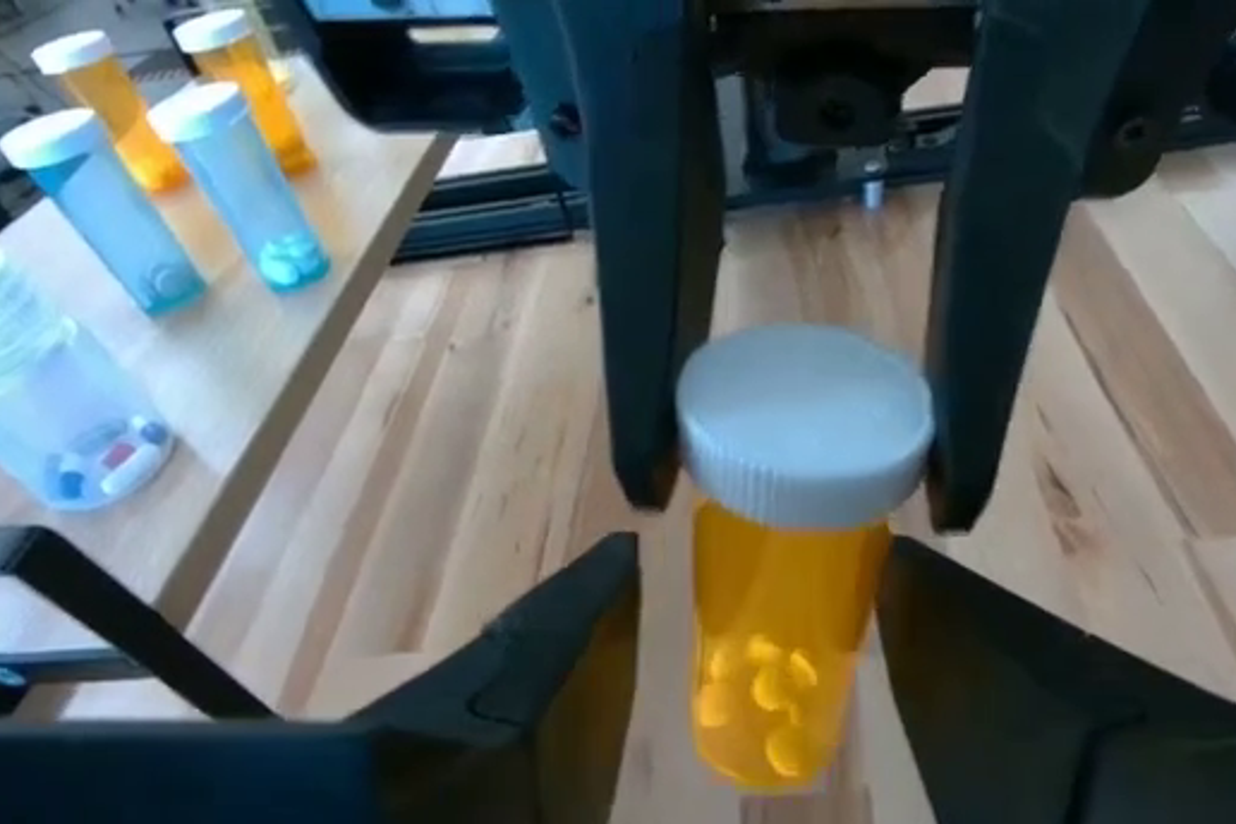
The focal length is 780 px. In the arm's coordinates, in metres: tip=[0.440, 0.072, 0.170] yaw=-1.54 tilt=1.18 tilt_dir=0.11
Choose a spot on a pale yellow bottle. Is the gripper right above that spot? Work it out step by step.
Pale yellow bottle: at (214, 37)
Spot straight below the gripper: (774, 573)
Error right in the picture: about -0.195 m
Error up in the picture: about 0.252 m
Picture right, in the arm's axes = (cos(yaw), sin(yaw)) = (cos(-1.54), sin(-1.54)) = (0.031, -1.000)
Picture up, in the arm's axes = (-sin(yaw), cos(yaw)) = (1.000, 0.031)
Move = error right * picture right + error up * picture up = -0.195 * (0.031, -1.000) + 0.252 * (1.000, 0.031) = (0.246, 0.203) m
Goal = tip + move = (0.440, 0.072) + (0.246, 0.203) = (0.686, 0.275) m
Length of the move = sqrt(0.246^2 + 0.203^2) = 0.319 m
Lined up (within 0.02 m)? 0.319 >= 0.02, so no
